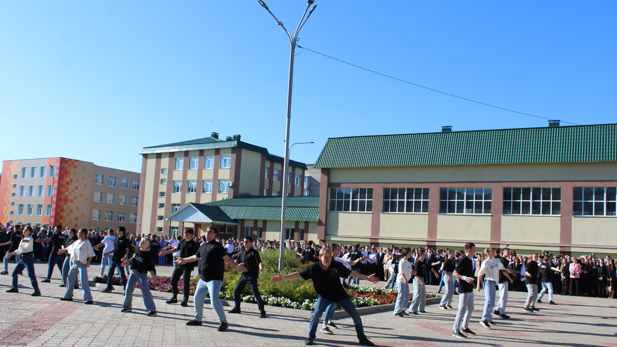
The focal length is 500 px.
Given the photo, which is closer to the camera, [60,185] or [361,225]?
[361,225]

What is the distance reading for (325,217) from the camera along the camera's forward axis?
36094 millimetres

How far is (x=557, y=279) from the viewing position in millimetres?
21812

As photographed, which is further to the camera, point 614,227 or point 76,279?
point 614,227

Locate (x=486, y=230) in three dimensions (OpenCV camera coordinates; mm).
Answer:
(11050, 3556, 30828)

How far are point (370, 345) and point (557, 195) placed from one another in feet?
82.7

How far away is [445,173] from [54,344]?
2819 centimetres

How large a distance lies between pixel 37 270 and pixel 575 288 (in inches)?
867

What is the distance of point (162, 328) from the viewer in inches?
352

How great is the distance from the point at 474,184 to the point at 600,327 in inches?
802

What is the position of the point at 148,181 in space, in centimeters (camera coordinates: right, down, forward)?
(-1758, 87, 5459)

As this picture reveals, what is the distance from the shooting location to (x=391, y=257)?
47.5ft

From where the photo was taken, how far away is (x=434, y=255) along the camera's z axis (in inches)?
952

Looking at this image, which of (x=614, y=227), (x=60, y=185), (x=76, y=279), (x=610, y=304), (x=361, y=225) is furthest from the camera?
(x=60, y=185)

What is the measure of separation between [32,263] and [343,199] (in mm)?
25394

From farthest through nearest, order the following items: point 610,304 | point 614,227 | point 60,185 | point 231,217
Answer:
1. point 60,185
2. point 231,217
3. point 614,227
4. point 610,304

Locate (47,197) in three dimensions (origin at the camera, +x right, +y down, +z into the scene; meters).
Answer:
(-34.56, 3.24, 65.69)

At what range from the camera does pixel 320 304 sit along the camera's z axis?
8.26 meters

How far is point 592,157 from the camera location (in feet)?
92.0

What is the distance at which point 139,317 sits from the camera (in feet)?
32.5

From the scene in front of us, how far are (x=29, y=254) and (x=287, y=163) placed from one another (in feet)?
31.8

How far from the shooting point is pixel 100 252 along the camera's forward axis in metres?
25.5
